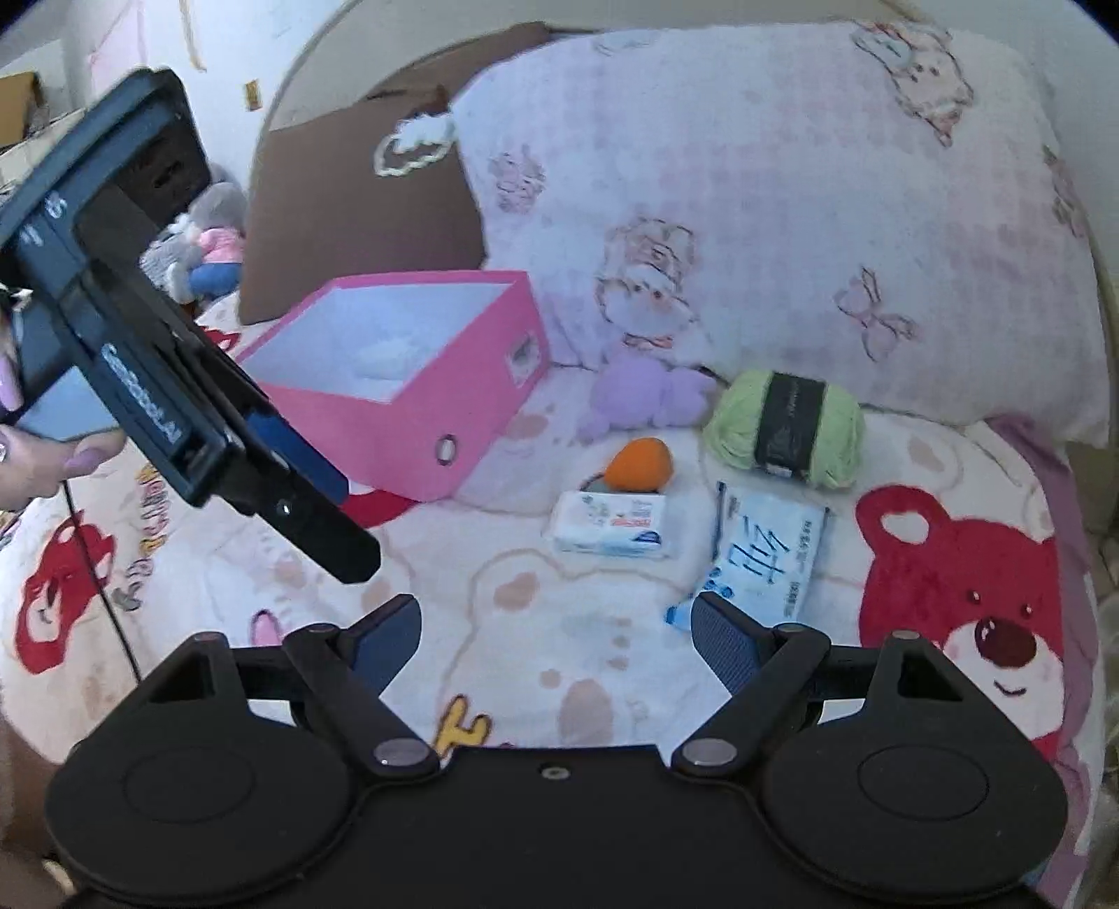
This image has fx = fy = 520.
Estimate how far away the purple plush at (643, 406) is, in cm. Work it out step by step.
Actual span: about 9.5 cm
Opposite edges: (591, 391), (696, 423)
Span in pixels = sqrt((696 - 591)^2 + (423 - 391)^2) = 110 px
Distance from the camera = focal length * actual span / span in pixels = 520 * 9.5 / 110 = 44.9 cm
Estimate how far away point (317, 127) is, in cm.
68.5
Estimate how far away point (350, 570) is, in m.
0.159
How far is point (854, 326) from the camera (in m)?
0.365
